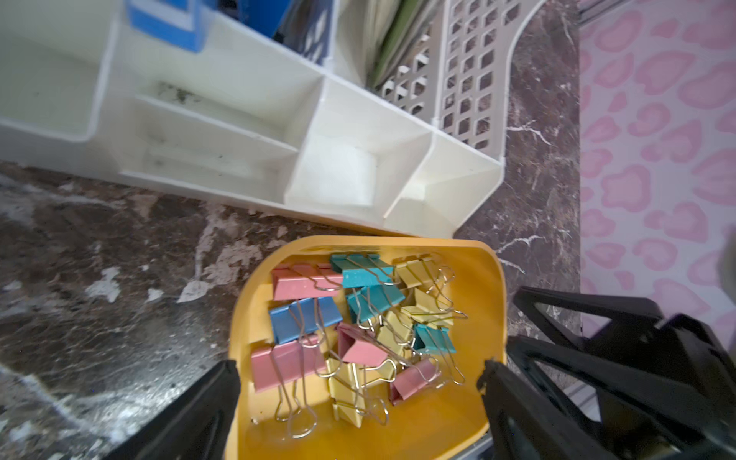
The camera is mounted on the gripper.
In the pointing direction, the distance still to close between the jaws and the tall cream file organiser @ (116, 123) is 4.8cm.
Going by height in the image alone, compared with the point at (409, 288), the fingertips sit lower.
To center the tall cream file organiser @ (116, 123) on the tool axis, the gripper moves 9.8cm to the left and 7.7cm up.
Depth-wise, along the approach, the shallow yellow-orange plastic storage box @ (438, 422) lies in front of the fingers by 7.3cm.
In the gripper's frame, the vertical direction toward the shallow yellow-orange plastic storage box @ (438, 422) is down.
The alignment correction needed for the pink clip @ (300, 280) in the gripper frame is 4.2cm to the left and 2.7cm down.
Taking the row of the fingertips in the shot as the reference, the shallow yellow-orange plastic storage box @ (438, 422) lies below it.
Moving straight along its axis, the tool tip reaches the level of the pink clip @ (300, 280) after 8.8cm.
